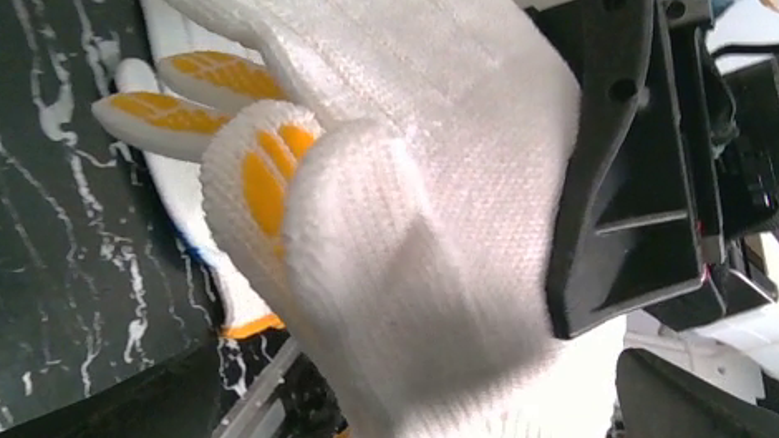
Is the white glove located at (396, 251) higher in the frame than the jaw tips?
yes
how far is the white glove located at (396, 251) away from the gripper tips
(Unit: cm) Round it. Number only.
4
